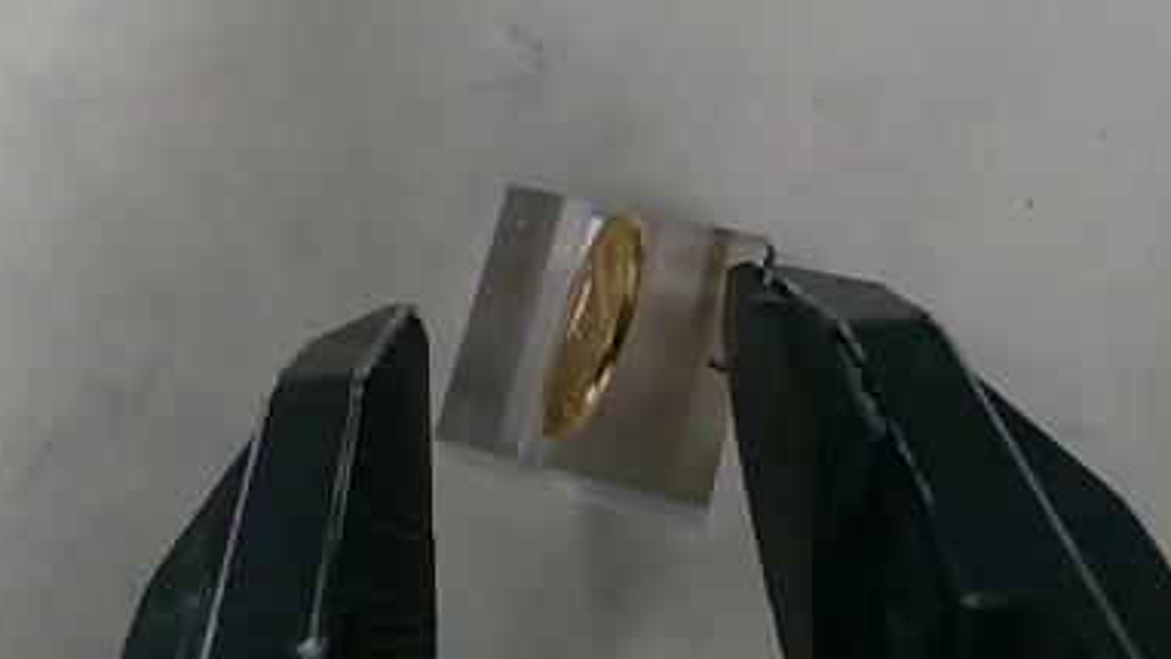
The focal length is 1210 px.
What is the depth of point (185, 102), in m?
0.168
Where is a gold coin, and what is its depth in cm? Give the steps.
Pixel: (602, 298)
Edges: (559, 438), (627, 215)
Size in the image = sqrt((627 - 559)^2 + (438 - 215)^2) = 233 px
Physical size: about 2.7 cm
Distance from the camera = focal length * physical size / size in the image = 1210 * 2.7 / 233 = 14.0 cm
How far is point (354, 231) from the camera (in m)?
0.156
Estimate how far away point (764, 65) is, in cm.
15.7
